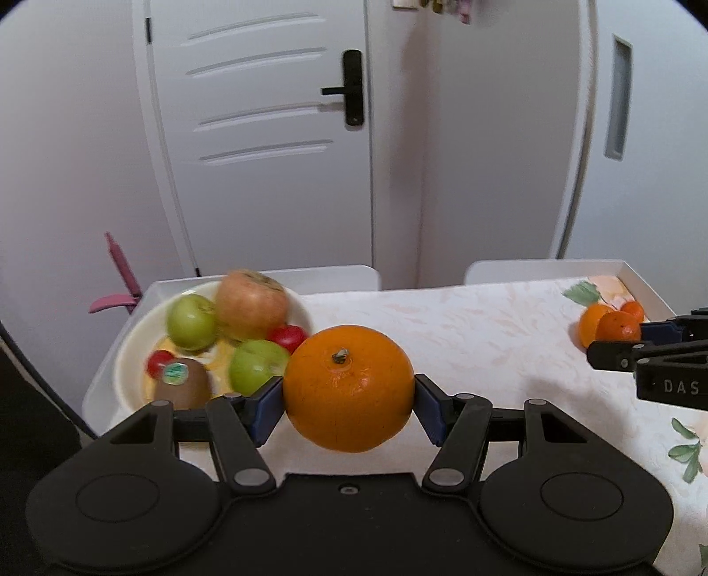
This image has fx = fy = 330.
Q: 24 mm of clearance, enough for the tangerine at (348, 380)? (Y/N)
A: N.
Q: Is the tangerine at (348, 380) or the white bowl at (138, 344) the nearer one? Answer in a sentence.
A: The tangerine is closer to the camera.
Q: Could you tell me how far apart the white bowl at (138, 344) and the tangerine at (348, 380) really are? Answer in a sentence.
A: The distance is about 271 mm.
